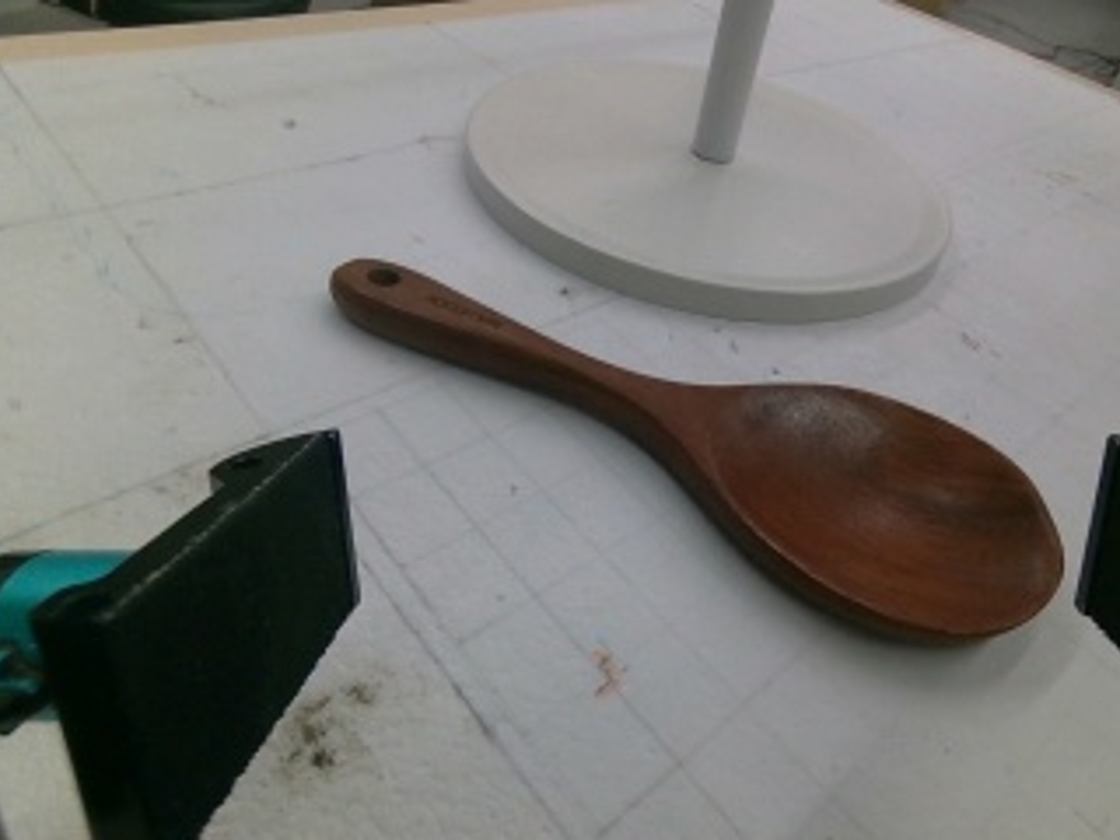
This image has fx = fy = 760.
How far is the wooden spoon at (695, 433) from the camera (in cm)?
20.2
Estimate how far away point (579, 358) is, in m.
0.215
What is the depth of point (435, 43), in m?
0.406
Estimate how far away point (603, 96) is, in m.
0.356
